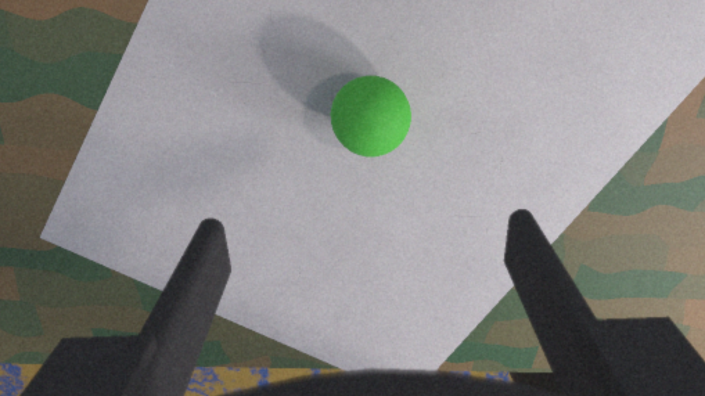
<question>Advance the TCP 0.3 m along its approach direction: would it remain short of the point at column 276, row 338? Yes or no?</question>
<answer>no</answer>
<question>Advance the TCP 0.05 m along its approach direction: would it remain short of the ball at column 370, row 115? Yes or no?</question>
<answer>yes</answer>
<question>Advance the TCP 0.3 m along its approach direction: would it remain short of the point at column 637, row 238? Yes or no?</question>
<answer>no</answer>
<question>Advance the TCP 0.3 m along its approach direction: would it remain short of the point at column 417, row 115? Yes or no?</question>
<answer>no</answer>
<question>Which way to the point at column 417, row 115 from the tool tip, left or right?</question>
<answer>I'm going with right.</answer>
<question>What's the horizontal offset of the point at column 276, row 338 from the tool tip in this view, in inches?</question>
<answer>2.5 in left, approximately.</answer>
